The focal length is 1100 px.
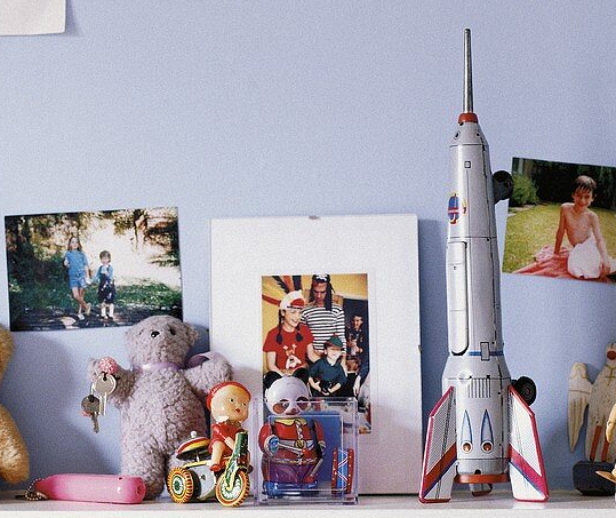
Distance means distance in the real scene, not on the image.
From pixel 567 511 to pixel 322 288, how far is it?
35 cm

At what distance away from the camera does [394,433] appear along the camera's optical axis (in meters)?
1.23

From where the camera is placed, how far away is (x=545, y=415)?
127 cm

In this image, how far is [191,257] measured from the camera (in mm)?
1255

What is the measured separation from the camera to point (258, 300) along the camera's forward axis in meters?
1.24

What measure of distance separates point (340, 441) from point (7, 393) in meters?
0.39

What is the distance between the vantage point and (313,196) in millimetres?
1270

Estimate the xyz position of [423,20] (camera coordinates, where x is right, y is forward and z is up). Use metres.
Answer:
(0.13, 1.28, 0.27)

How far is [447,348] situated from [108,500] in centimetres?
42

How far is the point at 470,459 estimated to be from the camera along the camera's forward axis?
114cm

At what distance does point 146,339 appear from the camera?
1.20 m

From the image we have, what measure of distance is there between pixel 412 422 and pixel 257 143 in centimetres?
36

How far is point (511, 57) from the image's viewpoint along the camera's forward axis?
1.28 metres

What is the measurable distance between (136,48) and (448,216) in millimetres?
408

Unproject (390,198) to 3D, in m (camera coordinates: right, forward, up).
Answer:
(0.09, 1.27, 0.07)

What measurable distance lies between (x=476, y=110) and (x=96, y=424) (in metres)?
0.56

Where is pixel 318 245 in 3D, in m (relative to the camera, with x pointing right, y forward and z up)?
(0.01, 1.25, 0.02)

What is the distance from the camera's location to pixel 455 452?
114cm
